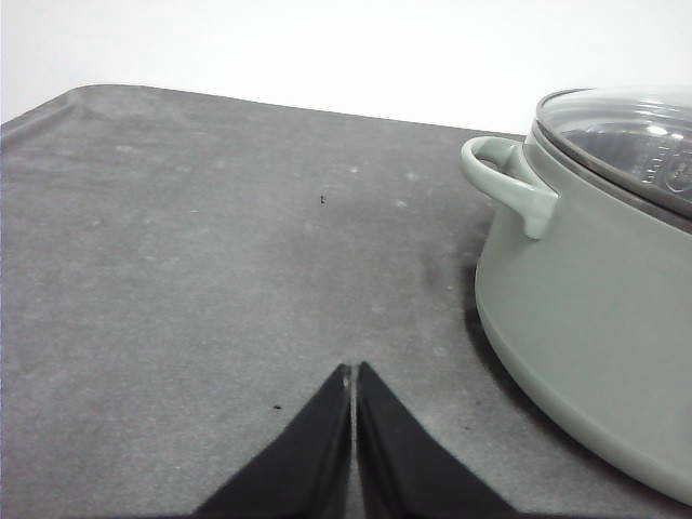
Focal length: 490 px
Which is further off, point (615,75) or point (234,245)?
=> Point (615,75) is the more distant one.
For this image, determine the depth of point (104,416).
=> I'd say 24.4cm.
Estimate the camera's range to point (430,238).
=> I'd say 43.7cm.
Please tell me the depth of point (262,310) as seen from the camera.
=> 32.7cm from the camera.
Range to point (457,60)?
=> It's about 69.1cm away.
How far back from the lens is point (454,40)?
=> Depth: 67.7cm.
